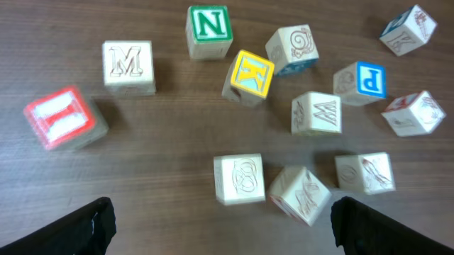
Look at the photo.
[request] how far till the fingertips are even with the yellow-faced cube near <250, 75>
(Unit: inches) No need to be exact. Reply in plain English.
[reply] 4 inches or so.
[request] how far till the fingertips are even with the topmost cube near <406, 35>
(Unit: inches) No need to be exact. Reply in plain English.
[reply] 7 inches or so.
[request] the move, not forward, that aims the claw at the topmost cube near <406, 35>? (Unit: inches) No need to be exact. Reply in plain English.
[reply] Approximately 7 inches right and 2 inches up.
